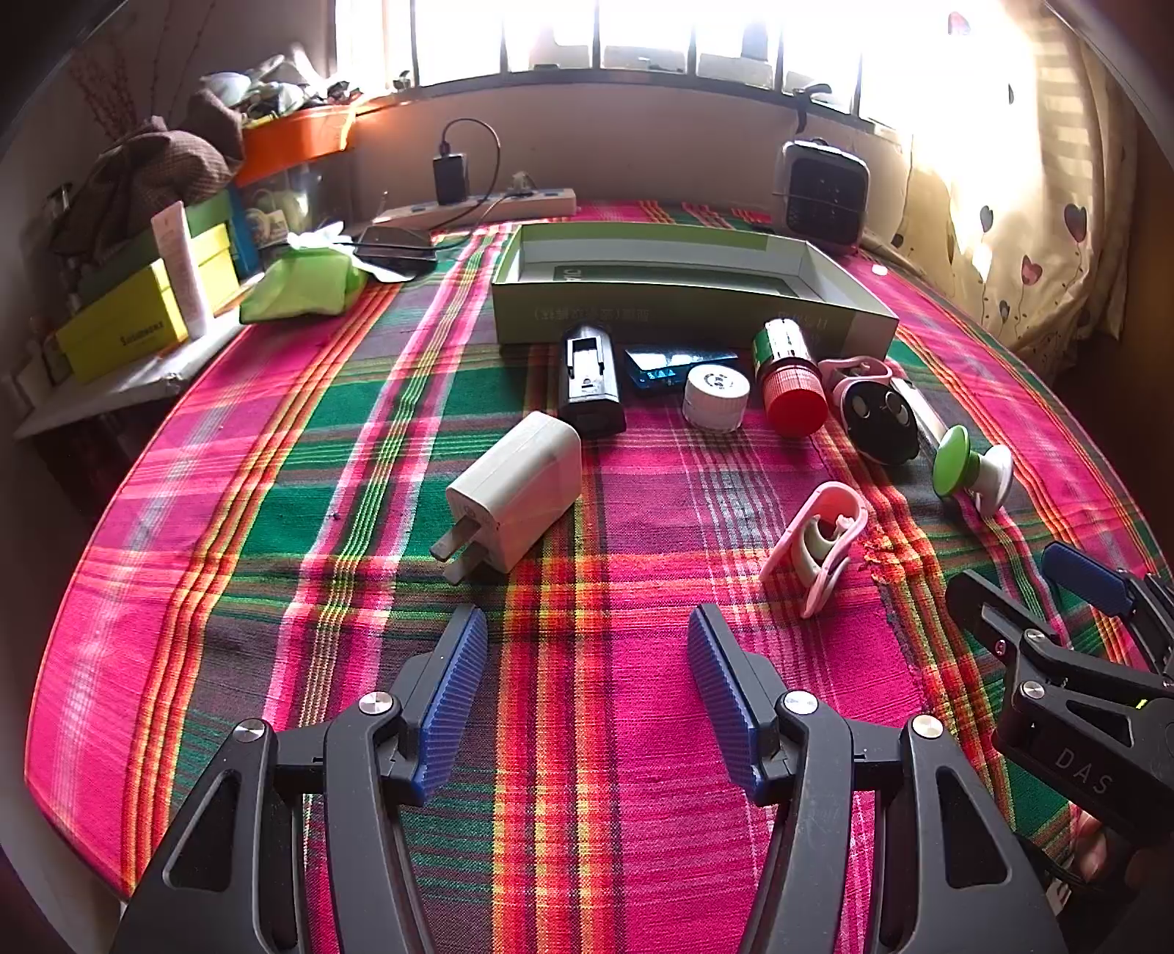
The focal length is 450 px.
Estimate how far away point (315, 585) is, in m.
0.133
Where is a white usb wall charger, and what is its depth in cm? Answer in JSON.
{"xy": [518, 500], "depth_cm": 12.3}
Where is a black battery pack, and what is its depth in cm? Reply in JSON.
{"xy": [587, 381], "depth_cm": 17.5}
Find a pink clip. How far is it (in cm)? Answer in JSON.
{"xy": [817, 542], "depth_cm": 13.0}
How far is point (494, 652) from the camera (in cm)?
12.1
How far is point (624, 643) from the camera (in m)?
0.123
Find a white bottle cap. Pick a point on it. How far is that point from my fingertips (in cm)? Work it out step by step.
Where the fingertips would meet: at (585, 617), depth ≈ 13.1 cm
White bottle cap: at (715, 397), depth ≈ 17.3 cm
Ahead = object depth - fingertip depth = 17.3 - 13.1 = 4.2 cm
Right of the fingertips ≈ 5.2 cm
Down from the fingertips ≈ -7.5 cm
Total distance = sqrt(ahead^2 + right^2 + down^2) = sqrt(4.2^2 + 5.2^2 + (-7.5)^2) = 10.0 cm
